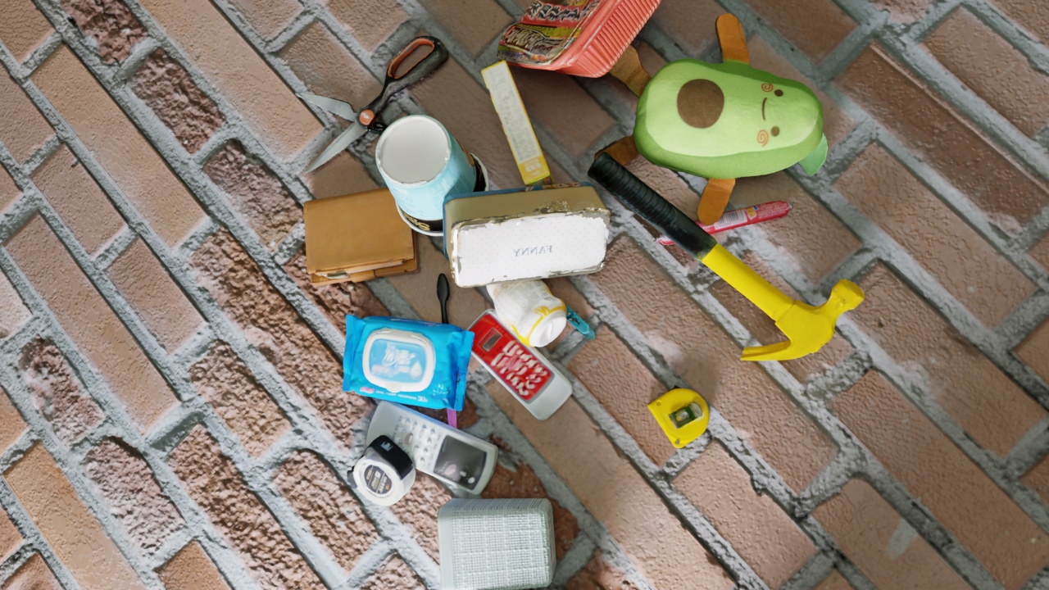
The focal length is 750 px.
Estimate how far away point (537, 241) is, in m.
0.761
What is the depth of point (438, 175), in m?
0.749
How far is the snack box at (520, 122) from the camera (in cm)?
83.5
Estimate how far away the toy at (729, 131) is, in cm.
80.1
